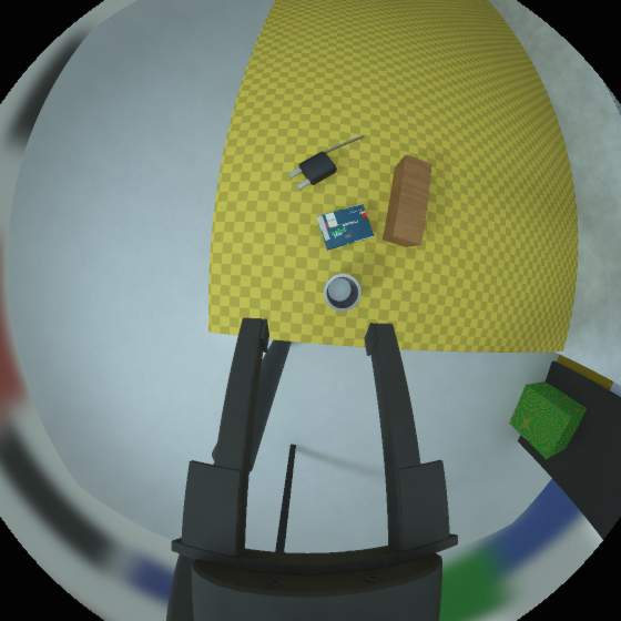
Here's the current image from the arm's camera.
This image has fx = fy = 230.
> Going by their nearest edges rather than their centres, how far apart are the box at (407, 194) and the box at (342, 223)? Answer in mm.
15
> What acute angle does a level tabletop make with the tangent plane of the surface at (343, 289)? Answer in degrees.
1
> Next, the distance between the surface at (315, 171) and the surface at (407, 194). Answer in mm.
127
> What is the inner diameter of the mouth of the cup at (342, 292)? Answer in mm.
40
